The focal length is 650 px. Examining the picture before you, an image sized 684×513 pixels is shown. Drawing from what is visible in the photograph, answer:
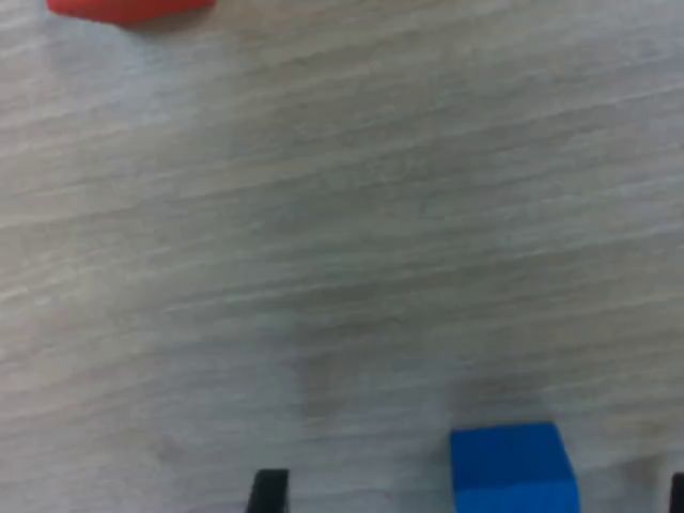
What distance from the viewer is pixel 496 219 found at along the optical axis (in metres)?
0.148

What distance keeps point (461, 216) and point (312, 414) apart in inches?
2.46

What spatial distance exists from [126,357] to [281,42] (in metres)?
0.088

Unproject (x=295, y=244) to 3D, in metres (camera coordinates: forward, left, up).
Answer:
(0.156, 0.011, 0.003)

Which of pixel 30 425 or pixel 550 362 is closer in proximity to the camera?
pixel 550 362

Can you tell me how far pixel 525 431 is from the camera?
156 millimetres

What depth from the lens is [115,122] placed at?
0.505 feet

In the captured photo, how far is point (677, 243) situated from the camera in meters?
0.144

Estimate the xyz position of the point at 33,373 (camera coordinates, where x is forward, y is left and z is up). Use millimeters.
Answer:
(173, 81, -30)

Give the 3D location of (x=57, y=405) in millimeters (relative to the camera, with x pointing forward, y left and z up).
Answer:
(175, 75, -39)

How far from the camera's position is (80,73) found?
0.152 meters

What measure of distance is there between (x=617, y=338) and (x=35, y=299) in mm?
142

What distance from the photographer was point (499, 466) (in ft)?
0.470

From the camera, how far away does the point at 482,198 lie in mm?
147

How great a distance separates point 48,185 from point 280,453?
0.088 metres

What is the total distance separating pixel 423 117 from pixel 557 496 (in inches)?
3.32

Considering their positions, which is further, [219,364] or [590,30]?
[219,364]

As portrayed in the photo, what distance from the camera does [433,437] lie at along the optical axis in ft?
0.536

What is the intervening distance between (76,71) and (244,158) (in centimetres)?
4.3

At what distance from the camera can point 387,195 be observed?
150 mm

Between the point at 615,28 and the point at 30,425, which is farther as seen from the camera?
the point at 30,425

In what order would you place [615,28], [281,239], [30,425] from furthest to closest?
1. [30,425]
2. [281,239]
3. [615,28]

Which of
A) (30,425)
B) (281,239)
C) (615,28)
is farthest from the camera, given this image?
(30,425)
